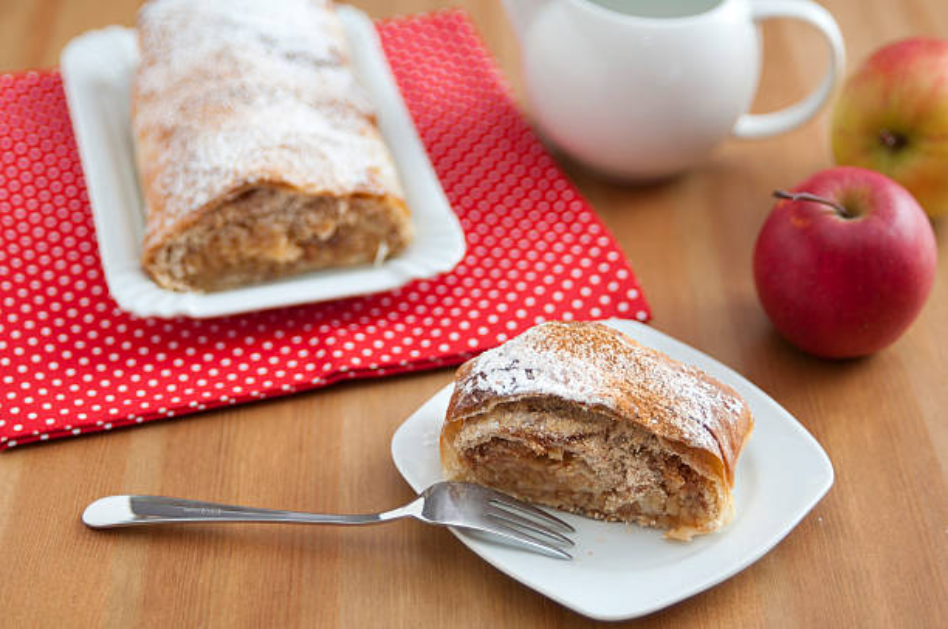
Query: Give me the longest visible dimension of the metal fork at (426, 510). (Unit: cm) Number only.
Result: 16
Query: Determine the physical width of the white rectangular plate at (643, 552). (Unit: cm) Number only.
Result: 12
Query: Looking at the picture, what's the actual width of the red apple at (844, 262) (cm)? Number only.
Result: 7
